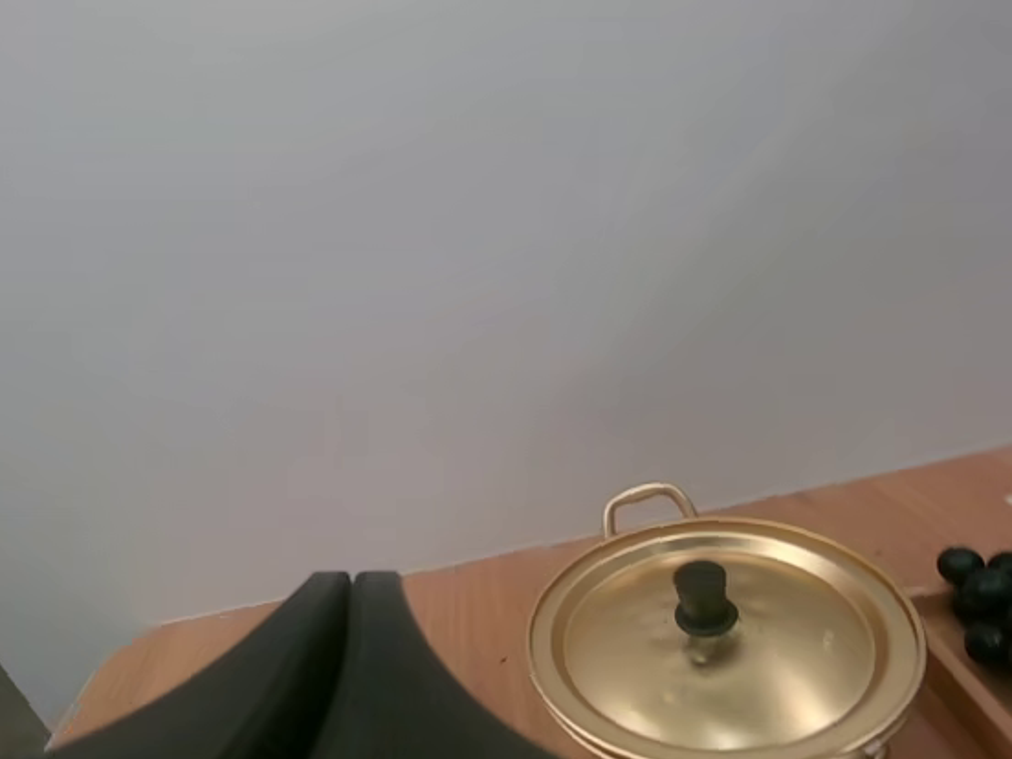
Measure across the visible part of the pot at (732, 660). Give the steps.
True size: about 16.5 cm
Edge pixels: (542, 596), (886, 749)
Size in pixels = sqrt((886 - 542)^2 + (749 - 596)^2) = 376 px
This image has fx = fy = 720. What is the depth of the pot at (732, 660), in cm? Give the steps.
Depth = focal length * true size / size in pixels = 720 * 16.5 / 376 = 31.6 cm
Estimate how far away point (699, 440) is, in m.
0.517
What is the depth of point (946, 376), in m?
0.492
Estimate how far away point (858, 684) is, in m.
0.283
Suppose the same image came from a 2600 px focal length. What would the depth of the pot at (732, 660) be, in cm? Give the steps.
Depth = focal length * true size / size in pixels = 2600 * 16.5 / 376 = 114.1 cm
